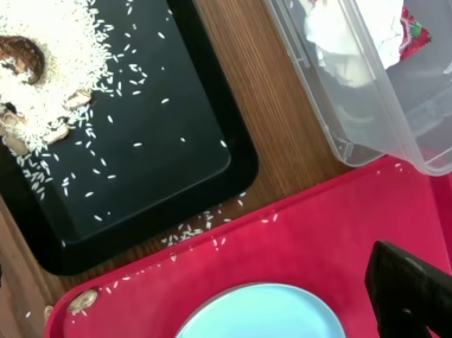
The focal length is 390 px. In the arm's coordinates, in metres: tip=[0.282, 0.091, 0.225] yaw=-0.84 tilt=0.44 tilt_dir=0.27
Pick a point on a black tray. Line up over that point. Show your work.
Black tray: at (178, 177)
Where the gripper would land: (125, 146)
Error right in the picture ≈ 0.046 m
Error up in the picture ≈ -0.028 m
Picture right, in the arm's axes = (cos(yaw), sin(yaw)) = (cos(-0.84), sin(-0.84)) = (0.667, -0.745)
Picture up, in the arm's axes = (-sin(yaw), cos(yaw)) = (0.745, 0.667)
Move = error right * picture right + error up * picture up = 0.046 * (0.667, -0.745) + (-0.028) * (0.745, 0.667) = (0.010, -0.053) m
Target = tip + move = (0.282, 0.091) + (0.010, -0.053) = (0.292, 0.038) m
Distance to move = sqrt(0.010^2 + (-0.053)^2) = 0.054 m
Already lined up (within 0.02 m)? 0.054 >= 0.02, so no
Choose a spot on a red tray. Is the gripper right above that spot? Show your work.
Red tray: at (297, 243)
Where the gripper would land: (125, 146)
Error right in the picture ≈ 0.162 m
Error up in the picture ≈ -0.097 m
Picture right, in the arm's axes = (cos(yaw), sin(yaw)) = (cos(-0.84), sin(-0.84)) = (0.667, -0.745)
Picture up, in the arm's axes = (-sin(yaw), cos(yaw)) = (0.745, 0.667)
Move = error right * picture right + error up * picture up = 0.162 * (0.667, -0.745) + (-0.097) * (0.745, 0.667) = (0.036, -0.185) m
Target = tip + move = (0.282, 0.091) + (0.036, -0.185) = (0.318, -0.094) m
Distance to move = sqrt(0.036^2 + (-0.185)^2) = 0.188 m
Lined up (within 0.02 m)? 0.188 >= 0.02, so no
